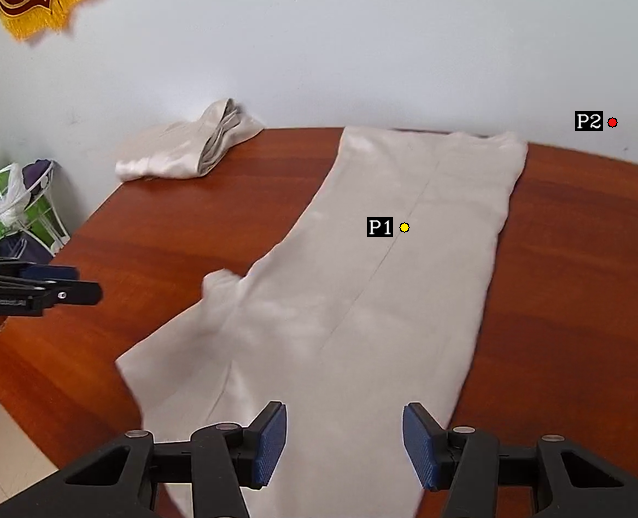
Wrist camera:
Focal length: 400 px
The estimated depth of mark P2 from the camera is 48.7 centimetres.
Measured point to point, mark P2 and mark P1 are 38.3 centimetres apart.
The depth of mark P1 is 50.4 centimetres.
